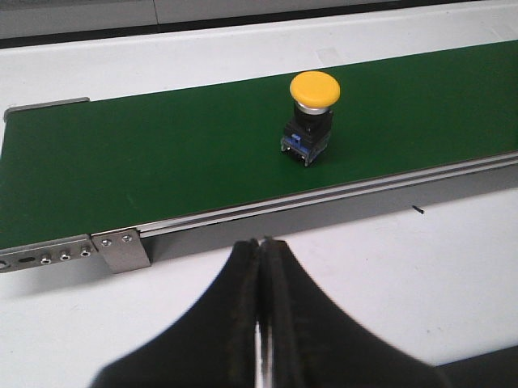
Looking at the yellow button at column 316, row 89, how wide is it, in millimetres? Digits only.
36
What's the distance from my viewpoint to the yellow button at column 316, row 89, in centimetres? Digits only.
29.4
